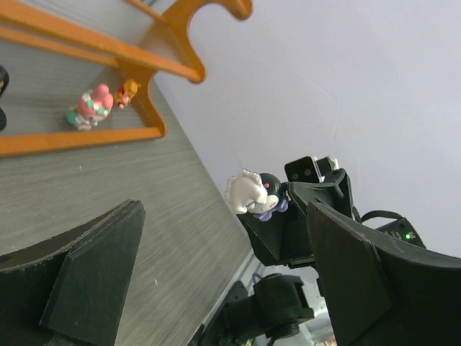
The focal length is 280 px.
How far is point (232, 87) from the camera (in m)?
0.727
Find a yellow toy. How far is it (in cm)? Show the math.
Pixel: (125, 93)
Opposite edges: (117, 105), (134, 80)
Size in the image = √((134 - 117)² + (105 - 80)²) = 30 px
Real size ≈ 5.4 cm
Depth = focal length × real size / size in the image = 280 × 5.4 / 30 = 50.4 cm
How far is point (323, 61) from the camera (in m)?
0.657
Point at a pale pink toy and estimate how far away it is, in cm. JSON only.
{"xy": [95, 104], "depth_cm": 37.6}
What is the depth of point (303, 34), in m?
0.661
